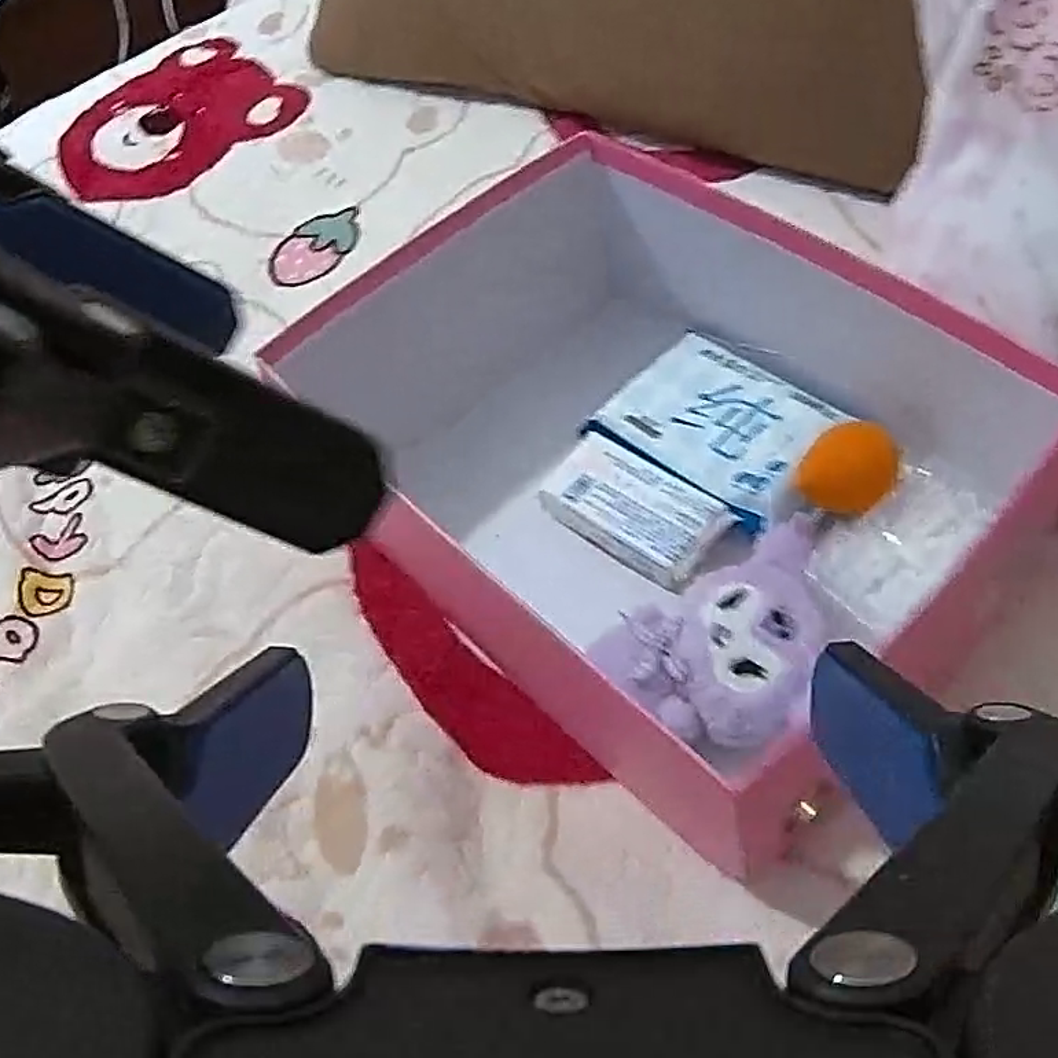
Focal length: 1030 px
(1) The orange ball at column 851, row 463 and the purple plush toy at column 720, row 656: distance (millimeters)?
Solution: ~102 millimeters
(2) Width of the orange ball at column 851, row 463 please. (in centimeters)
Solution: Somewhere near 4.5 centimeters.
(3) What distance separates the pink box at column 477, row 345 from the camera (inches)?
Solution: Maybe 20.7 inches.
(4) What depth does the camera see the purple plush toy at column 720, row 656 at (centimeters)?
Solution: About 38.0 centimeters.
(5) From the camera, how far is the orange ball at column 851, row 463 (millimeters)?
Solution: Estimated at 418 millimeters.
